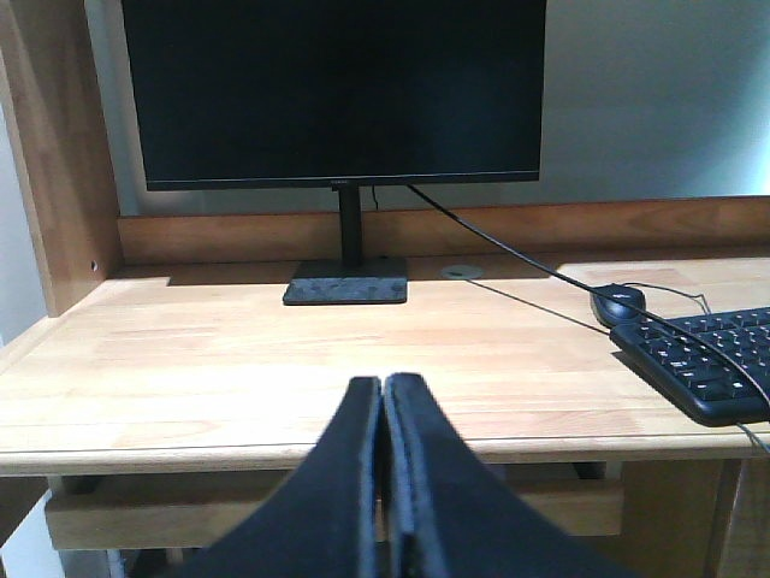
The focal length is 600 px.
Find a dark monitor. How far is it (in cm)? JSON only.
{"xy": [337, 89], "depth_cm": 79.1}
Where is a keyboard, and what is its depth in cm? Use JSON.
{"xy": [704, 367], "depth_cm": 57.3}
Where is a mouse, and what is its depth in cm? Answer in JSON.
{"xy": [617, 301], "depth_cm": 69.2}
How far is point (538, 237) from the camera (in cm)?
101.4
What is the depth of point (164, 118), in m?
0.800
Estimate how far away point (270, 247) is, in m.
1.012
